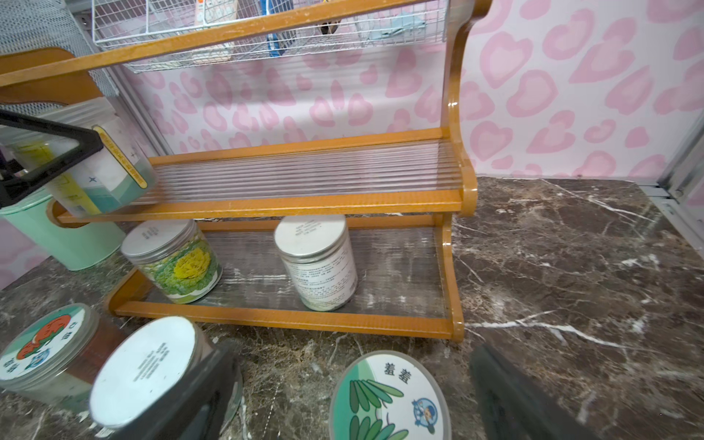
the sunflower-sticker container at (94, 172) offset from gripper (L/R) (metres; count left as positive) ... +0.231
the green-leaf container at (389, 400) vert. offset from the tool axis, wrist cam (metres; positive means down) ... +0.103
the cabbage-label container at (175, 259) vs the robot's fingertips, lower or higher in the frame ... higher
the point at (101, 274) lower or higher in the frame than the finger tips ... higher
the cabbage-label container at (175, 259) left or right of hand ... left
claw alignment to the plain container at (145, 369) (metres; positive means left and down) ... [+0.180, +0.116]
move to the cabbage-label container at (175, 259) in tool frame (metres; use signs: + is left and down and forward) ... [+0.230, +0.098, +0.203]
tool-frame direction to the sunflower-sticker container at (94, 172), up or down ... up
